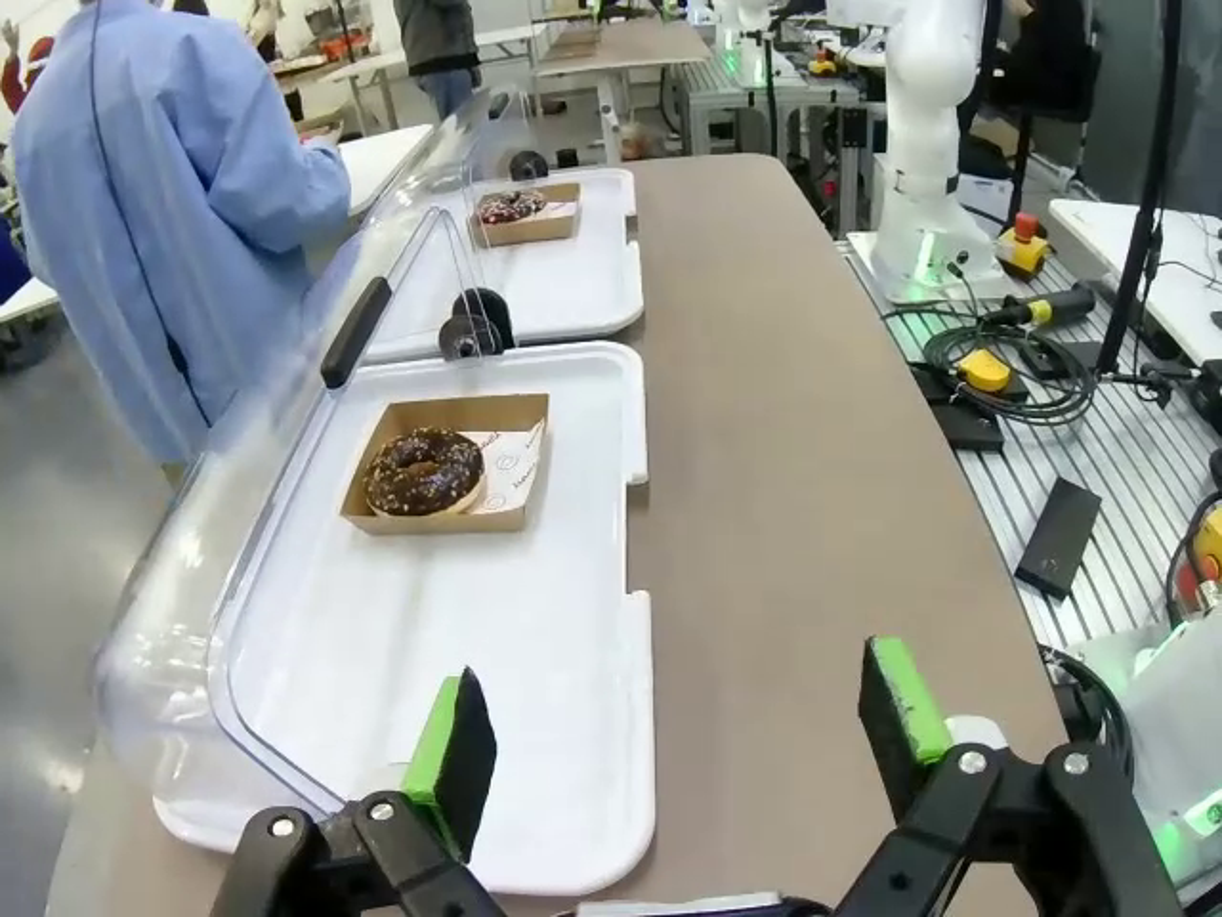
Q1. A caption banner slides in from one edge of the photo. From which edge, top or bottom, must it come to cover the dark sprinkled donut located at (516, 205) before the chocolate donut located at (426, 472)?
1) top 2) bottom
A1. 1

Q2. Compared with the right side of the image, does the left side show less or more of the chocolate donut located at (426, 472)?
1) more 2) less
A2. 1

